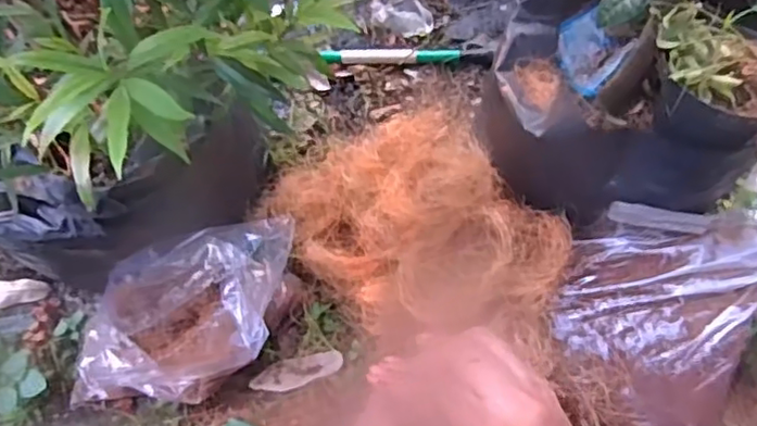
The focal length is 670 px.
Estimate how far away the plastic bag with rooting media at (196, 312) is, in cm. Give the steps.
Edge pixels: (72, 405), (290, 221)
Physical size ≈ 36.9 cm
Size in pixels = √((290 − 72)² + (405 − 221)²) = 285 px
Distance = focal length × physical size / size in pixels = 670 × 36.9 / 285 = 86.7 cm
